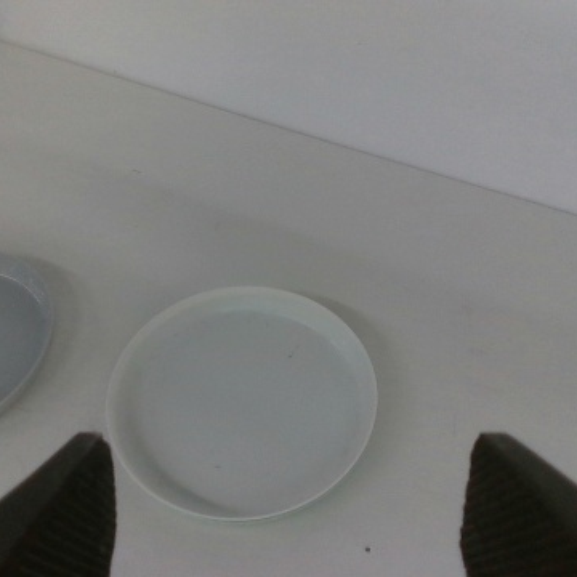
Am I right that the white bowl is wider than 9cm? yes
